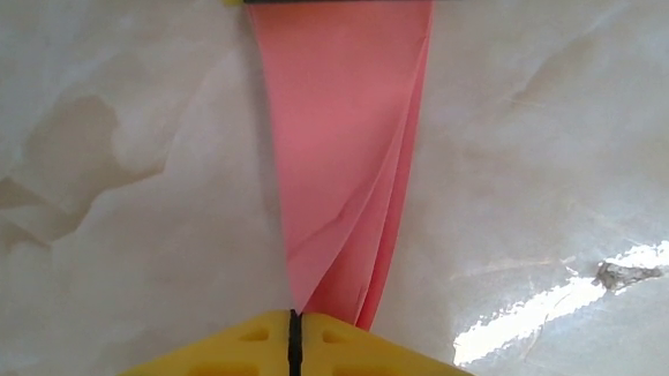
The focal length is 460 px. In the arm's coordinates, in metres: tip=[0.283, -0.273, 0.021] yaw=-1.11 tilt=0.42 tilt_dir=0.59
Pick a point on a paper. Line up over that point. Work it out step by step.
Paper: pixel (344, 62)
Spot straight below the gripper: (298, 312)
Gap right in the picture ≈ 0.010 m
Gap up in the picture ≈ 0.056 m
Picture right, in the arm's axes = (cos(yaw), sin(yaw)) = (cos(-1.11), sin(-1.11)) = (0.445, -0.896)
Picture up, in the arm's axes = (-sin(yaw), cos(yaw)) = (0.896, 0.445)
Move = gap right * picture right + gap up * picture up = 0.010 * (0.445, -0.896) + 0.056 * (0.896, 0.445) = (0.055, 0.016) m
Goal = tip + move = (0.283, -0.273) + (0.055, 0.016) = (0.338, -0.257) m
Distance to move = sqrt(0.055^2 + 0.016^2) = 0.057 m
Lined up before moving (within 0.02 m)? 0.057 >= 0.02, so no
